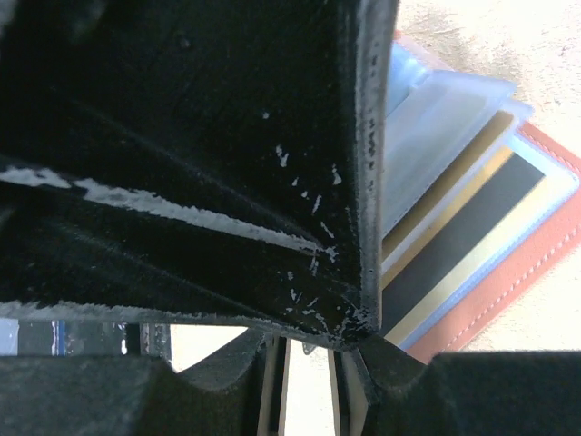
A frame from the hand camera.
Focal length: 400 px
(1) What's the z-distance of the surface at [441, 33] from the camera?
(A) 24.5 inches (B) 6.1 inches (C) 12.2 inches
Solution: B
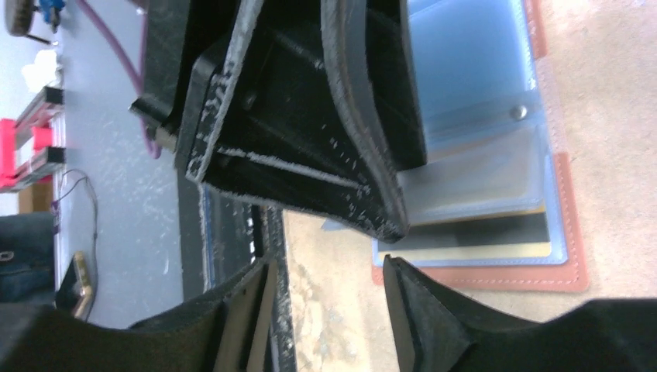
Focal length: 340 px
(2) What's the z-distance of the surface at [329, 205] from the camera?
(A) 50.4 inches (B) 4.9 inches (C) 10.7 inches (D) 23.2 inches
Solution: B
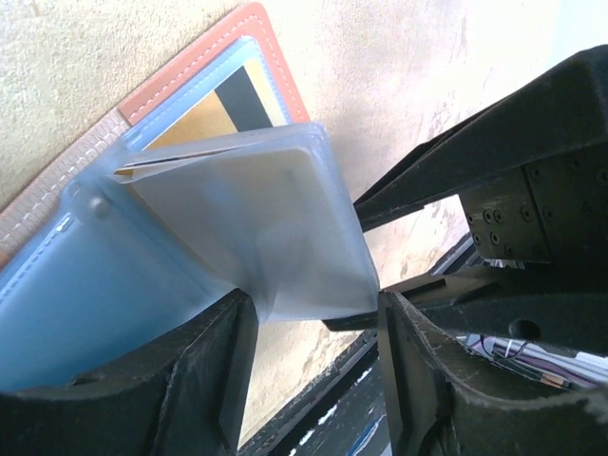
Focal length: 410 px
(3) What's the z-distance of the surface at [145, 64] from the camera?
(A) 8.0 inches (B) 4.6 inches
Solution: B
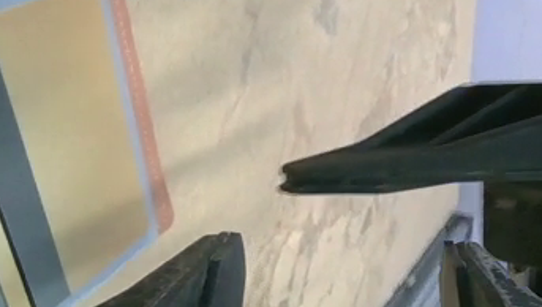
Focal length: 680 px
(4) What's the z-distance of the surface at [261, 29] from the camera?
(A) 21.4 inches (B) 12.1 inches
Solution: B
